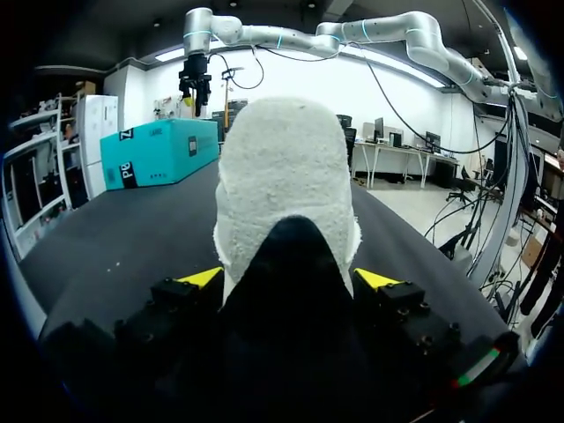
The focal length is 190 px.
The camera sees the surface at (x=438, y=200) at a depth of 2550 mm.
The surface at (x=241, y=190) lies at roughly 68 mm from the camera.
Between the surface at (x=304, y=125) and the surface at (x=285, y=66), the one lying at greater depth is the surface at (x=285, y=66).
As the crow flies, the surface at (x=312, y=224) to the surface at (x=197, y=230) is 177 mm.
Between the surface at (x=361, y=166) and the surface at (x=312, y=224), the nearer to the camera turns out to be the surface at (x=312, y=224).
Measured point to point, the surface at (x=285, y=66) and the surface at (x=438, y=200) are 3615 mm apart.
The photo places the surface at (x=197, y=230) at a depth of 200 mm.
